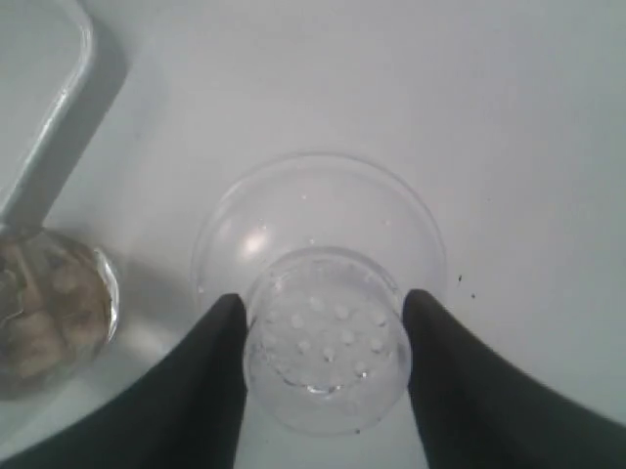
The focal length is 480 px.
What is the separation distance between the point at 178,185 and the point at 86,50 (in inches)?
3.32

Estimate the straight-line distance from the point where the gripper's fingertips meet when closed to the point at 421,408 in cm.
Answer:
2.9

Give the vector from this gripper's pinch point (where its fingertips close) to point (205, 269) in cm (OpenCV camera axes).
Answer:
(-5.9, -0.3, 14.3)

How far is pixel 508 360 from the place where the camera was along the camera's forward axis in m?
0.27

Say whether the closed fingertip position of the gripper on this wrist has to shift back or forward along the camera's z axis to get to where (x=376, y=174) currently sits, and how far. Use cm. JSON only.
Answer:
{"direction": "forward", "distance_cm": 14.7}

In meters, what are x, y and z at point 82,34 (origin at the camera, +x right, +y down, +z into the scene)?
(-0.121, -0.094, 0.256)

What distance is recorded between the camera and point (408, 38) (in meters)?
0.27

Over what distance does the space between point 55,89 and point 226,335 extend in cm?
22.0

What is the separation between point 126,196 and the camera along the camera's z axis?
0.26m

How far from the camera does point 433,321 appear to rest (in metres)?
0.10

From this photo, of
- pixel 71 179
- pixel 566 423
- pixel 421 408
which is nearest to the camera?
pixel 566 423

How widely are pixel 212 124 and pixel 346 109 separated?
7.4 cm

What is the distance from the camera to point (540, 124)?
271mm

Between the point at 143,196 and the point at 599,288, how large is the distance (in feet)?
0.85

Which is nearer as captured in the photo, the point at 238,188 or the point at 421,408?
the point at 421,408

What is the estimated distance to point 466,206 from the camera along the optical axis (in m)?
0.27

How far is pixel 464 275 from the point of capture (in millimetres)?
271

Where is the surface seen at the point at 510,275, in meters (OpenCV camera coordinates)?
(0.111, 0.035, 0.272)

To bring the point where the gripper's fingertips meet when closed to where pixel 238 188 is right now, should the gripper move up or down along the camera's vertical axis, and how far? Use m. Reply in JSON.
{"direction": "up", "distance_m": 0.047}

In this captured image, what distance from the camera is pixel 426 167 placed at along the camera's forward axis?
26.9 centimetres

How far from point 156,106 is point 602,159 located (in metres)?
0.25

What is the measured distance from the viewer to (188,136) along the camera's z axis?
0.26 metres

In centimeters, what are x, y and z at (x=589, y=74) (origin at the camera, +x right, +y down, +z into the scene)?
(15.5, -7.7, 27.2)

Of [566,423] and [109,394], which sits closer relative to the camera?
[566,423]

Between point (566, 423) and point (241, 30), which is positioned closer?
point (566, 423)

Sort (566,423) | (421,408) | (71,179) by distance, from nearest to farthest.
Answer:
1. (566,423)
2. (421,408)
3. (71,179)
